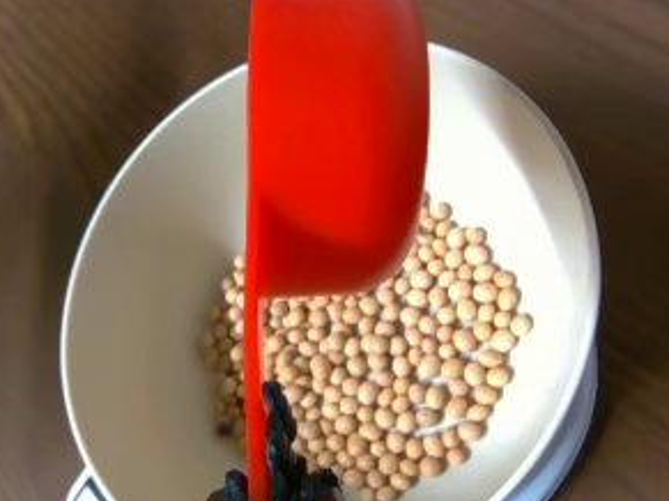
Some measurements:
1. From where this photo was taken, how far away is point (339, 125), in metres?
0.101 m, roughly.
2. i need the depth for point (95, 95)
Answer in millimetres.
It's roughly 438 mm from the lens.
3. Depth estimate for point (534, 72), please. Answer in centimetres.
The camera is 33.1 cm from point (534, 72).
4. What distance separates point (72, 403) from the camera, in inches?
Maybe 9.2 in.
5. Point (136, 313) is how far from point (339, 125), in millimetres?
About 184 mm apart.
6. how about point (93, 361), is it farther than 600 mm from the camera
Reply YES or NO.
NO
